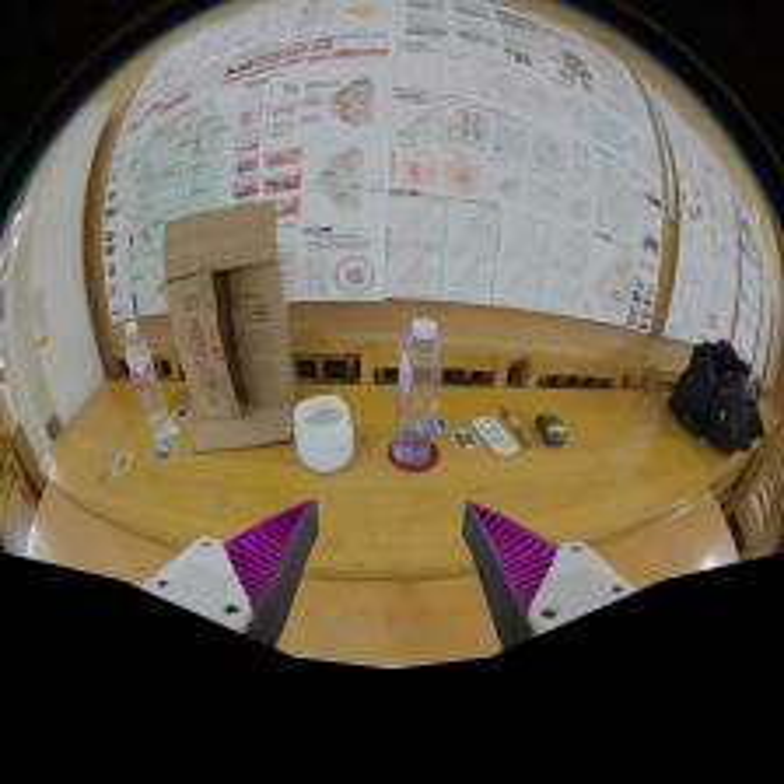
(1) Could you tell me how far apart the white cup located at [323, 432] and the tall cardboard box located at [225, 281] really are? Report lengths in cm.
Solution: I get 32.9 cm.
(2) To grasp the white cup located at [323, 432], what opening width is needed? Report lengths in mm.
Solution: The white cup located at [323, 432]: about 83 mm.
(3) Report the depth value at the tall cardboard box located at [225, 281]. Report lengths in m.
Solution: Roughly 0.468 m from the viewpoint.
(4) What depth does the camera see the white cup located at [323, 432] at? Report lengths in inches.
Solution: 16.6 in, roughly.
